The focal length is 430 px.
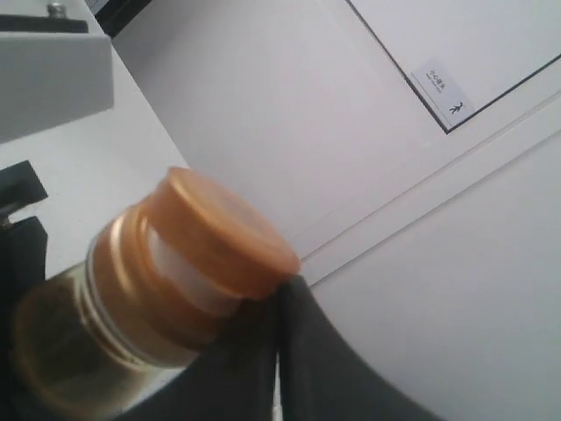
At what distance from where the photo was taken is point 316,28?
1033mm

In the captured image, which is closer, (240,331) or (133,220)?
(240,331)

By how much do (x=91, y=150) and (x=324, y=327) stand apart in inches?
19.42

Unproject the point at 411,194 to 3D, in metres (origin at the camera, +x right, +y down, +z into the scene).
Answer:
(0.301, 0.005, 0.984)

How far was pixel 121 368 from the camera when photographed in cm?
11.6

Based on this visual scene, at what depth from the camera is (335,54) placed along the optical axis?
1022mm

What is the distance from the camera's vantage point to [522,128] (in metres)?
0.90

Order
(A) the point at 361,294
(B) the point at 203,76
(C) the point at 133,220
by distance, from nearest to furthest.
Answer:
(C) the point at 133,220
(A) the point at 361,294
(B) the point at 203,76

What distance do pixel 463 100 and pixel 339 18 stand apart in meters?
0.34

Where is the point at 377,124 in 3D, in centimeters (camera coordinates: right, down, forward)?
(22.7, -15.7, 99.9)

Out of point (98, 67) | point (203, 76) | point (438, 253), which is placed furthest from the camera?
point (203, 76)

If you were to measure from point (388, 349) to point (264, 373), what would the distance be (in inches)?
40.41

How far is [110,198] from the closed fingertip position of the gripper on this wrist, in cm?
41.8

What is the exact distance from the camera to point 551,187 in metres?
0.89

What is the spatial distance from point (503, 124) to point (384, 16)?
351mm

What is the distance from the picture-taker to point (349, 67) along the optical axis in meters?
1.01

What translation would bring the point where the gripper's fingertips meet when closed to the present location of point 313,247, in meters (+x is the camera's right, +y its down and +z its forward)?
(0.086, 0.106, 0.949)

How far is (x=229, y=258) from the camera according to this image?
9.6 centimetres

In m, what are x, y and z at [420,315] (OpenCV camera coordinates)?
(0.320, 0.278, 0.983)

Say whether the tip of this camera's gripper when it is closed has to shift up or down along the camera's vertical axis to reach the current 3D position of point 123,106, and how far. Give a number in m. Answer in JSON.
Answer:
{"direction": "up", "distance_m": 0.159}

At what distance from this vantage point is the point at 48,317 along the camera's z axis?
0.12 m

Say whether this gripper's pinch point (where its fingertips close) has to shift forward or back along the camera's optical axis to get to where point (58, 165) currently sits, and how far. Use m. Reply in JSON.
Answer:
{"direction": "forward", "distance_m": 0.334}

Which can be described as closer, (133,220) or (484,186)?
(133,220)

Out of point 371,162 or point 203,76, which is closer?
point 371,162

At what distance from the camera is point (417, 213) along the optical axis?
3.218ft

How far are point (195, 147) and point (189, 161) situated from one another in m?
0.04

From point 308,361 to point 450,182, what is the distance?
3.135 feet
